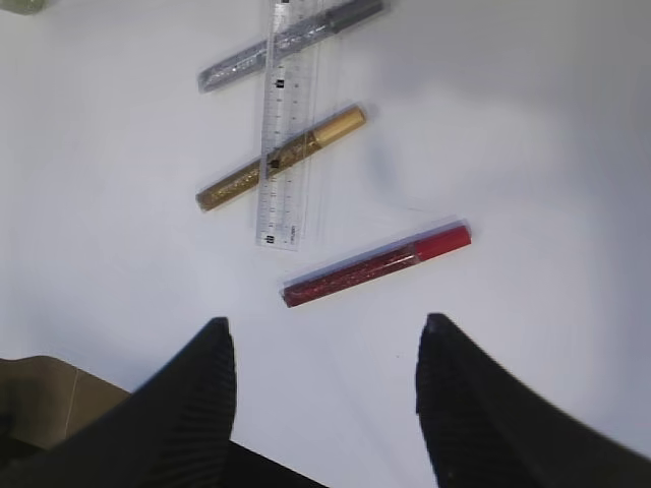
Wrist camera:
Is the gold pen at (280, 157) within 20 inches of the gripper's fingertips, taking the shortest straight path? Yep
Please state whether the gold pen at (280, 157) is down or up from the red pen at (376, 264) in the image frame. Up
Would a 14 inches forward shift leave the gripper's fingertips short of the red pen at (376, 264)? Nope
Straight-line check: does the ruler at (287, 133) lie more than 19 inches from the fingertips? Nope
